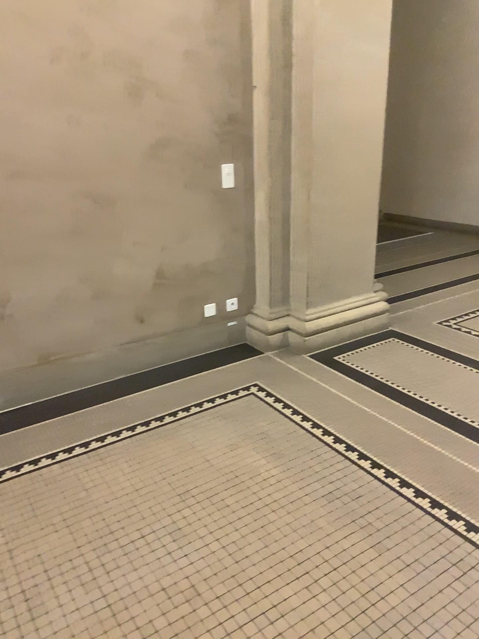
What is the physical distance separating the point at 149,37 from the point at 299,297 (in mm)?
1780

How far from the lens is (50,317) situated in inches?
118

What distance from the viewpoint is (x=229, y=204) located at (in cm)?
345

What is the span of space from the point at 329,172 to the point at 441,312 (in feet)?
5.25

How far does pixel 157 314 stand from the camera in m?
3.38

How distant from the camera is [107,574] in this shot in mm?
1848

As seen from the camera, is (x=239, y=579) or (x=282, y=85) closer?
(x=239, y=579)

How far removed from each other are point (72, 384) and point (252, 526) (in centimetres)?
159

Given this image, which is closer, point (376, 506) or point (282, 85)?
point (376, 506)

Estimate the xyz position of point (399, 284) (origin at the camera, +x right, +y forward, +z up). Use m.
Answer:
(1.48, 4.87, 0.26)

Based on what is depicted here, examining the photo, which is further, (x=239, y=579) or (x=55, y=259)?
(x=55, y=259)

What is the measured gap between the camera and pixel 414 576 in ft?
5.90

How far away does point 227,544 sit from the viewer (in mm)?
1959

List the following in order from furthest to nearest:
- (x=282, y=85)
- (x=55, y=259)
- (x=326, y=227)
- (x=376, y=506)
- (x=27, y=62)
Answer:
(x=326, y=227)
(x=282, y=85)
(x=55, y=259)
(x=27, y=62)
(x=376, y=506)

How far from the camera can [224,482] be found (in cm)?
230

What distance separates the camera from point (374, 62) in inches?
131

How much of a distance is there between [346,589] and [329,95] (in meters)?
2.68

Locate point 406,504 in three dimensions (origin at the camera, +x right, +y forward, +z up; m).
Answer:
(0.68, 2.13, -0.77)

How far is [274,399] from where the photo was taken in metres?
2.99

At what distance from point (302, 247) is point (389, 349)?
919 millimetres

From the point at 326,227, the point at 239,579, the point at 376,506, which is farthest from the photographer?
the point at 326,227

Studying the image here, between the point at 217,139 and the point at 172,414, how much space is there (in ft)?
5.52

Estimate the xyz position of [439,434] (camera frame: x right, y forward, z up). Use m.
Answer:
(0.99, 2.60, -0.60)
